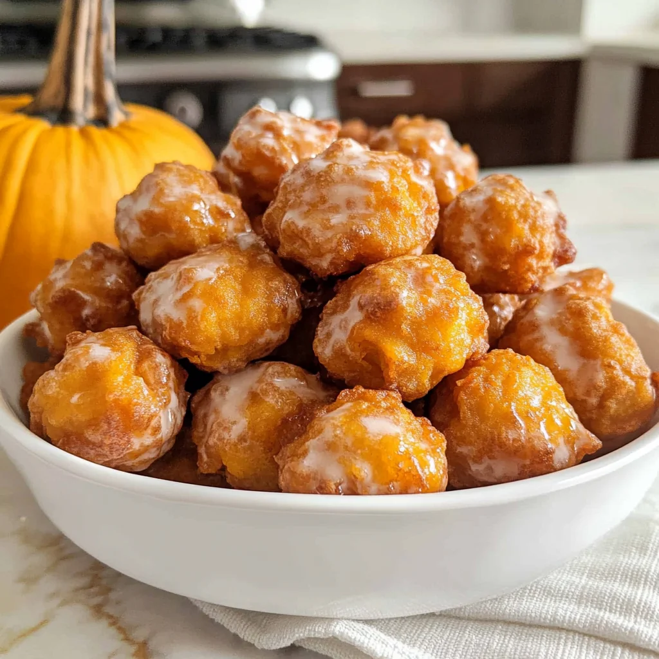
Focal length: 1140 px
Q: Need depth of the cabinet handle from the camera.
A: 2.54 m.
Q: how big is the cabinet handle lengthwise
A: 0.12 m.
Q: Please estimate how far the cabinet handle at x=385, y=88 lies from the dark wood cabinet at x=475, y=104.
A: 0.22 m.
